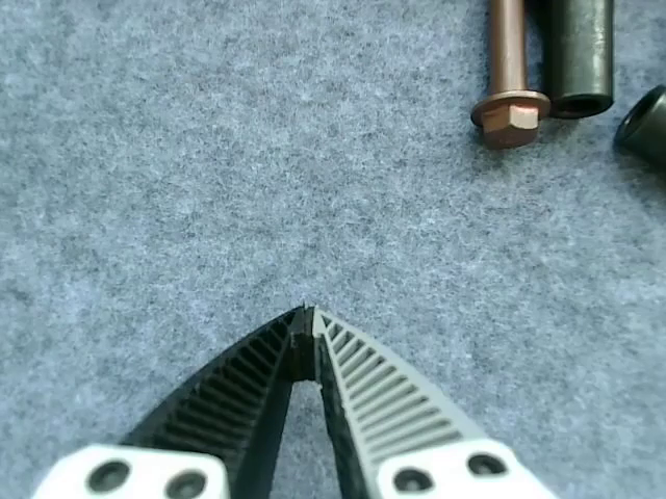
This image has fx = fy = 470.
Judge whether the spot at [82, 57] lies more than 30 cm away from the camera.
no

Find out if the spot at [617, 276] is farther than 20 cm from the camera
no

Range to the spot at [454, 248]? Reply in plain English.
Looks like 12.8 cm.

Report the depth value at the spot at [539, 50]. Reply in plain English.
Maybe 13.3 cm.

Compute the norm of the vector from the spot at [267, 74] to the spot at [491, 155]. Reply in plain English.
I get 6.6 cm.

